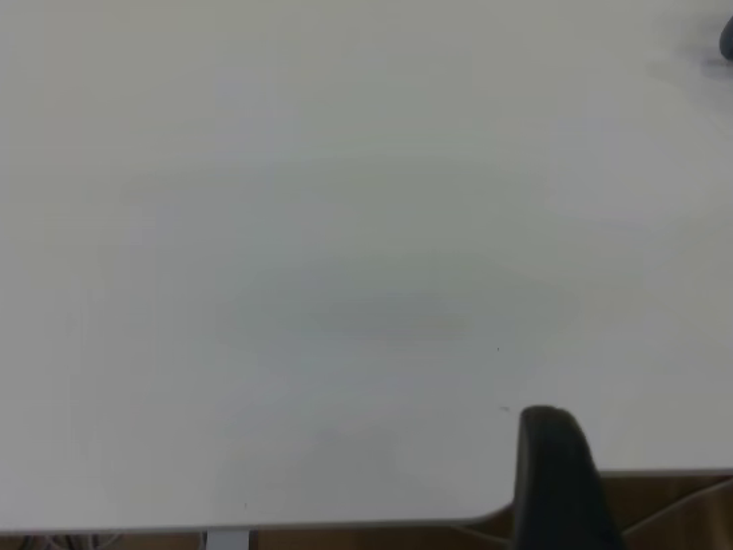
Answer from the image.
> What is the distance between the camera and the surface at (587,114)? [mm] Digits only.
557
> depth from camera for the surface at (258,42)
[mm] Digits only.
584
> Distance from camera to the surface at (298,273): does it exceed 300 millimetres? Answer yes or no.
Yes
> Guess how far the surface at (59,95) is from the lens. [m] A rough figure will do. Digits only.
0.57
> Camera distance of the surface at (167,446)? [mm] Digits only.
466
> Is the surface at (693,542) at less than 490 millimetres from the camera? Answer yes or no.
No
